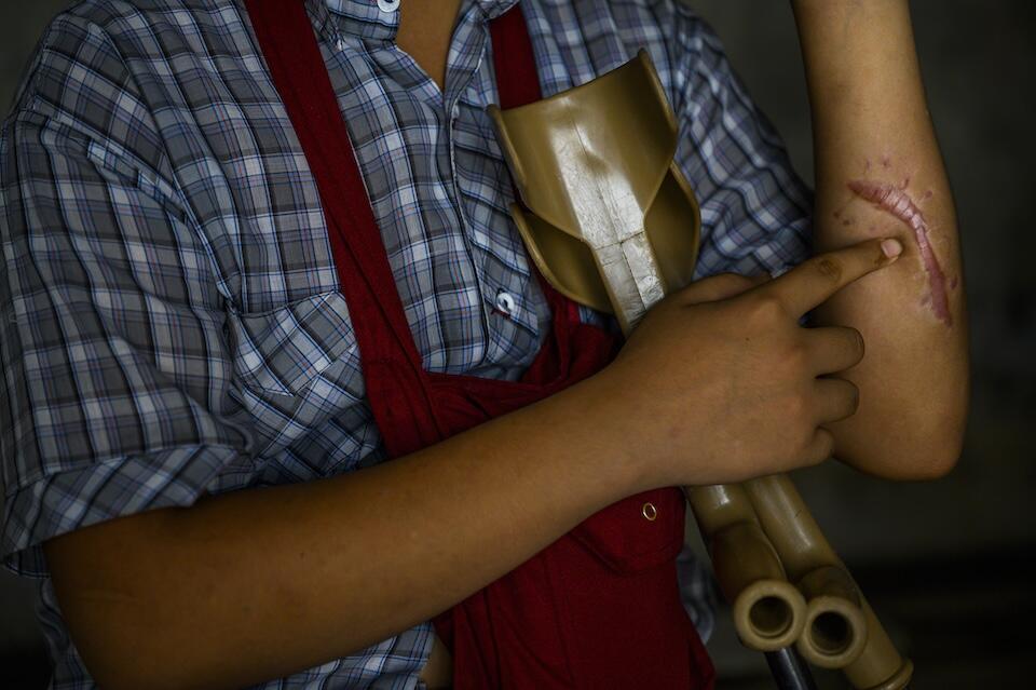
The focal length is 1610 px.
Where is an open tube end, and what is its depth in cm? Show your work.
Location: (832, 632)
Edge pixels: (826, 667), (839, 596)
Apparent size = sqrt((839 - 826)^2 + (667 - 596)^2) = 72 px
Physical size ≈ 3.8 cm
Depth = focal length * physical size / apparent size = 1610 * 3.8 / 72 = 85.0 cm
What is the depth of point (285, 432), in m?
0.900
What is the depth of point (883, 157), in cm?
96.2
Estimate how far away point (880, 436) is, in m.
0.990
